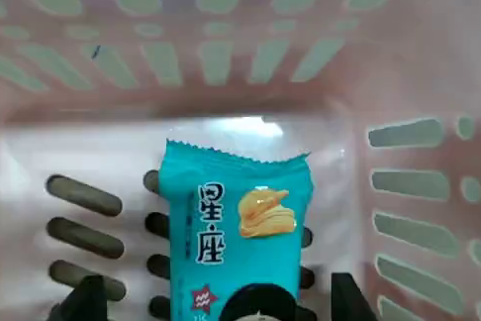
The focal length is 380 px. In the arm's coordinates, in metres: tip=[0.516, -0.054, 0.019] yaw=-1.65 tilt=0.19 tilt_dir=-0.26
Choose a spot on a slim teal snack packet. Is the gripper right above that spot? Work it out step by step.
Slim teal snack packet: pixel (233, 270)
Going straight down, the gripper lands at: (221, 276)
Gap right in the picture ≈ 0.004 m
Gap up in the picture ≈ 0.009 m
Picture right, in the arm's axes = (cos(yaw), sin(yaw)) = (cos(-1.65), sin(-1.65)) = (-0.079, -0.997)
Picture up, in the arm's axes = (-sin(yaw), cos(yaw)) = (0.997, -0.079)
Move = gap right × picture right + gap up × picture up = 0.004 × (-0.079, -0.997) + 0.009 × (0.997, -0.079) = (0.009, -0.005) m
Goal = tip + move = (0.516, -0.054) + (0.009, -0.005) = (0.525, -0.059) m
Length of the move = √(0.009² + (-0.005)²) = 0.010 m
Lined up (within 0.02 m)? 0.010 < 0.02, so yes
